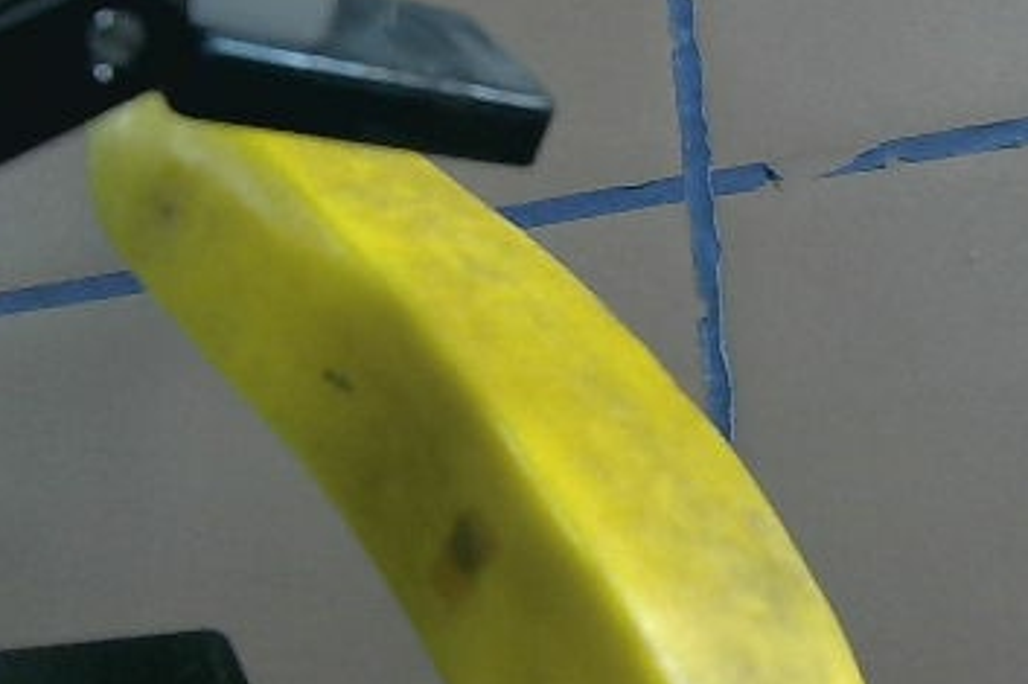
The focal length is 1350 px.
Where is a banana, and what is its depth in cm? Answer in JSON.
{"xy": [613, 601], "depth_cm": 12.0}
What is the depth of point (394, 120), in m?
0.133
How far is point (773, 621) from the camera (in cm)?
12.6
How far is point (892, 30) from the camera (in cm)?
45.0
